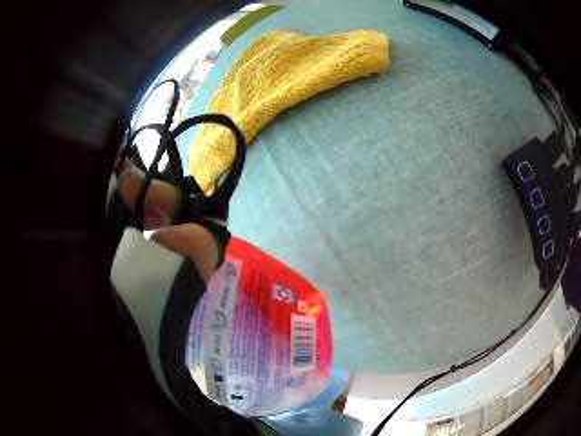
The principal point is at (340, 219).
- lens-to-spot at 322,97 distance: 9.0 cm
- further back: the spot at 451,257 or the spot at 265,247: the spot at 265,247
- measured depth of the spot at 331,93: 8.7 cm
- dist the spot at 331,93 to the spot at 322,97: 0.8 cm
